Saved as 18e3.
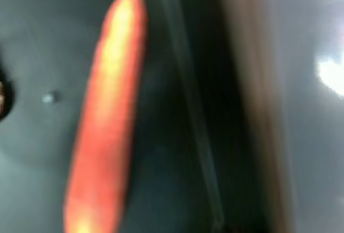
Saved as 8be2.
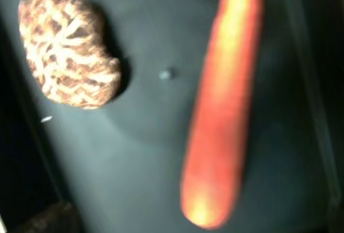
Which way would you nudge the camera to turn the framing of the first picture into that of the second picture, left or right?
Left.
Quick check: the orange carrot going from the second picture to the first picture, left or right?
Left.
